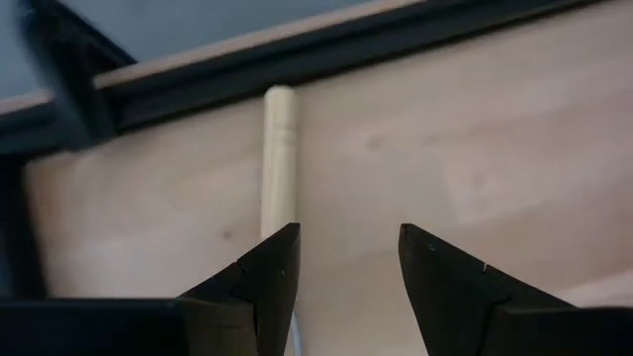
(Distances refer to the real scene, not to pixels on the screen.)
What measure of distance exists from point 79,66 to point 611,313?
0.635 ft

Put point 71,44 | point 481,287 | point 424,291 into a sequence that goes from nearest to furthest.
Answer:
point 481,287
point 424,291
point 71,44

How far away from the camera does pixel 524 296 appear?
0.060 metres

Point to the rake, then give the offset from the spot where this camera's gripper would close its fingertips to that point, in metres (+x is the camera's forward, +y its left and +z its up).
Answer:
(279, 157), offset (0.052, 0.030, 0.031)

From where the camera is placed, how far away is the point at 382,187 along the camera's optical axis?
16.8cm

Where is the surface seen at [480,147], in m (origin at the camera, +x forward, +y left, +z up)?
(0.171, -0.086, 0.018)

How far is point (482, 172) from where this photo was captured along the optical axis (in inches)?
6.67

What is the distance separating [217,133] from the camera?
16.7 centimetres

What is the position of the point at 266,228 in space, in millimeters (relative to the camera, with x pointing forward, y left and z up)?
(155, 26, -23)

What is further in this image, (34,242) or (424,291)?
(34,242)

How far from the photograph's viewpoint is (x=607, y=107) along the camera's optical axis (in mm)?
174

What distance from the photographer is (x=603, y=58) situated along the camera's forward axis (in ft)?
0.579

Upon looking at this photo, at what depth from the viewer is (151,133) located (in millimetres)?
167

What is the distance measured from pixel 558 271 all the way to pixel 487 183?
2.31 inches

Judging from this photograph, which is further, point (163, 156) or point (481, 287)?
point (163, 156)

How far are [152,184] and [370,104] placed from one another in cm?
12.1

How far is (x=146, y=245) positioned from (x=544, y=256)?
206mm

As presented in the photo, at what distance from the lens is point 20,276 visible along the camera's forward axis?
0.153 metres
